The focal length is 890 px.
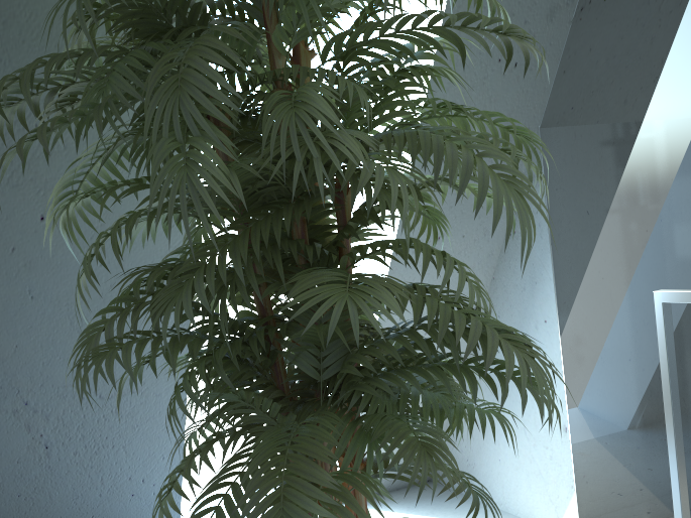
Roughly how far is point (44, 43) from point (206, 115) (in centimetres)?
84

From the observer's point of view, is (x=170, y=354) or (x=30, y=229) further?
(x=30, y=229)

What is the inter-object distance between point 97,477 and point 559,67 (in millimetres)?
1989

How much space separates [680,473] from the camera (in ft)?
7.44

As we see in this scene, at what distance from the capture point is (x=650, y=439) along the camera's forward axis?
2.53 meters

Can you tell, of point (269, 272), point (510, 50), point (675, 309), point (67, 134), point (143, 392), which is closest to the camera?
point (510, 50)

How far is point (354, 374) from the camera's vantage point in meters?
1.39

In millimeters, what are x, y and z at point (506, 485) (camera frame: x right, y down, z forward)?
(599, 840, 3263)

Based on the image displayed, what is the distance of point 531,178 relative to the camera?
165 cm

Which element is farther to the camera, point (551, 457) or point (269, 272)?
point (551, 457)

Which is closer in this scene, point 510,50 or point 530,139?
point 510,50

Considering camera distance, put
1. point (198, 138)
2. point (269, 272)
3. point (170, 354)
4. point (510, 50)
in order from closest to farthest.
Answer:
point (198, 138)
point (170, 354)
point (510, 50)
point (269, 272)

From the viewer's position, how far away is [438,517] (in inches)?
131

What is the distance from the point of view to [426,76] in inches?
66.6

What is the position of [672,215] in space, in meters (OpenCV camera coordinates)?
(0.87, -0.12, 2.36)

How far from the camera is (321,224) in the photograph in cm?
164

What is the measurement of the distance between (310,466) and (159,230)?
140cm

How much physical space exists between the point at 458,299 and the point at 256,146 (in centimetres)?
46

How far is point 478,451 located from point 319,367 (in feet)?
6.81

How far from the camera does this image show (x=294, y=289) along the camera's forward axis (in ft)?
4.10

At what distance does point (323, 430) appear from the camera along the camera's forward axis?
1.32 metres

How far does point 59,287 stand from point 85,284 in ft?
3.06

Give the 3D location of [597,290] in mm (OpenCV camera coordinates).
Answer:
(762, 96, 2675)
